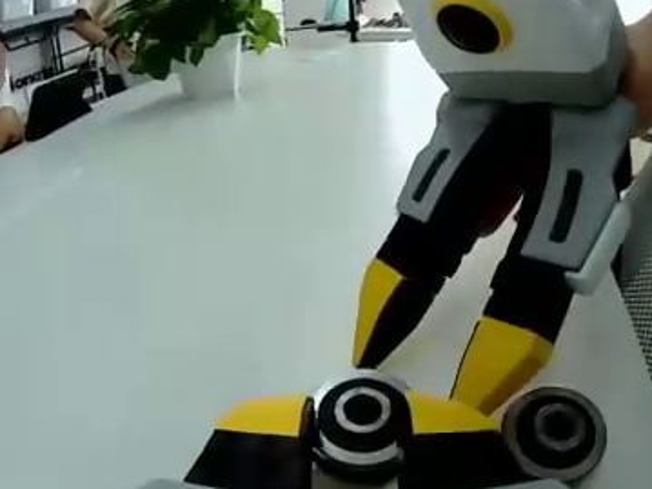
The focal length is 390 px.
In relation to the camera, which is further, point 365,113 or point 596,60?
point 365,113

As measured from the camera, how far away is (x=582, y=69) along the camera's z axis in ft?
0.303

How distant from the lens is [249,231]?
0.273 meters

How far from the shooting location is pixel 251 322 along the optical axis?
0.643ft

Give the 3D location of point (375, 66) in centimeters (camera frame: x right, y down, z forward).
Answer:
(12.4, -47.7, 94.5)

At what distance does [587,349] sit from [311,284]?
153 mm

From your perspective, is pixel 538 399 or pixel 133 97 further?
pixel 133 97

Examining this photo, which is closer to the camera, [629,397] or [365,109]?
[629,397]

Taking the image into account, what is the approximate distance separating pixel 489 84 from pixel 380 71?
810mm

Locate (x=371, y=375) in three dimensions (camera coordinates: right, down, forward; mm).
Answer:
(16, 50, 139)

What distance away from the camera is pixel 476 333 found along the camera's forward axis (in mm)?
119

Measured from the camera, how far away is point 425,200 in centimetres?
15.5

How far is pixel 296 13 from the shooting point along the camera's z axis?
4.779 m

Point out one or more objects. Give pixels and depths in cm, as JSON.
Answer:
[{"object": "metal wheel", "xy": [362, 417], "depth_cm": 12.6}]

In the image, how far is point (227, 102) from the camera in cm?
66.8

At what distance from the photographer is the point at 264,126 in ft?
1.644

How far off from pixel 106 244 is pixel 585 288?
1.023 ft

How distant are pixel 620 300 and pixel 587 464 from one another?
0.121 m
